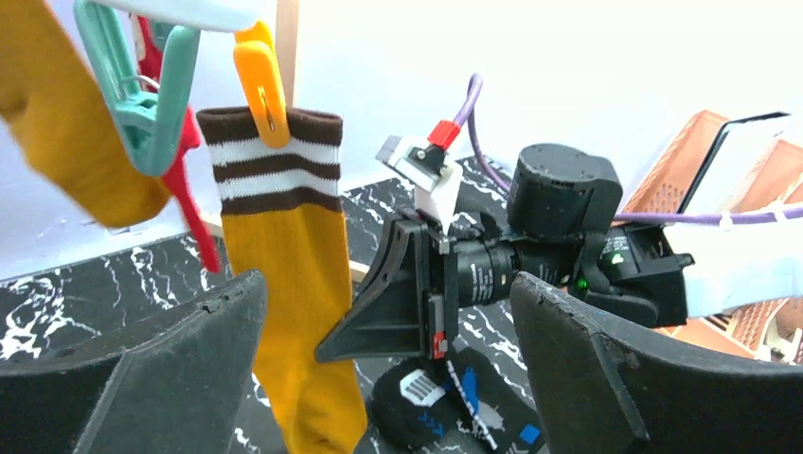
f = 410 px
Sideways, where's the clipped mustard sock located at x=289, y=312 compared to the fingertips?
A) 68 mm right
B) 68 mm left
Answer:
B)
